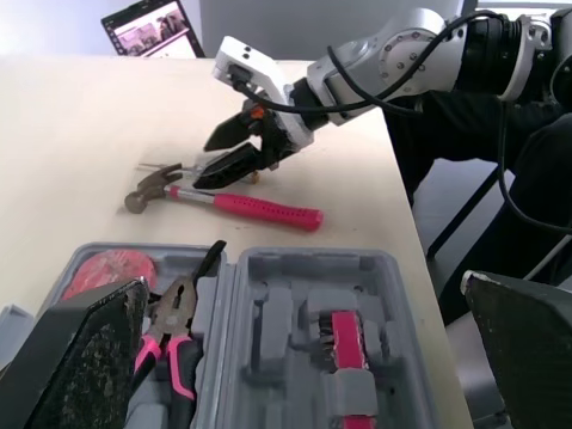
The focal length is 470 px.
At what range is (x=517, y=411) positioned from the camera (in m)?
0.081

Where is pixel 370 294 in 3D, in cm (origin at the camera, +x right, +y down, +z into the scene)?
(5.8, 5.5, 31.8)

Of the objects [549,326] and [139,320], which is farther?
[139,320]

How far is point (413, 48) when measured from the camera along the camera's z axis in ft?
1.161

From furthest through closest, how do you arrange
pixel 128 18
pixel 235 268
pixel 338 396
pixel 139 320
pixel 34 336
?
1. pixel 128 18
2. pixel 235 268
3. pixel 338 396
4. pixel 139 320
5. pixel 34 336

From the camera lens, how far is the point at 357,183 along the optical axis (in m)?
0.446

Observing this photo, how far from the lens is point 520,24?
0.353 m

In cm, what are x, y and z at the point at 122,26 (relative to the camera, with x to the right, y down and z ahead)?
(-30.3, -34.7, 87.7)

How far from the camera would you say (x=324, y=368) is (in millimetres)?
266

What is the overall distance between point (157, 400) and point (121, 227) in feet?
0.580

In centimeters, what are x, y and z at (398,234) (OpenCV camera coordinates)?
(9.1, 1.7, 38.4)

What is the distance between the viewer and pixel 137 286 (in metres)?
0.096

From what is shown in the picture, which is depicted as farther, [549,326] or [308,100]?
[308,100]

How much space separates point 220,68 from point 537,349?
1.152ft

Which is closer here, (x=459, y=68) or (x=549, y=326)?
(x=549, y=326)

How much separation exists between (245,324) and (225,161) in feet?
0.601

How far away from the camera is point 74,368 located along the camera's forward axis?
6.3cm

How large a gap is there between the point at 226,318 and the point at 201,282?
0.123ft

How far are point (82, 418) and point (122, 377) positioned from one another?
17 mm

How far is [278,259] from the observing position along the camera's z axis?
33.5cm

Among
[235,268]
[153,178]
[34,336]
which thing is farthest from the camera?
[153,178]

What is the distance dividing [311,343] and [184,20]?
3.113 ft

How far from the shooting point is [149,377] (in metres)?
0.261
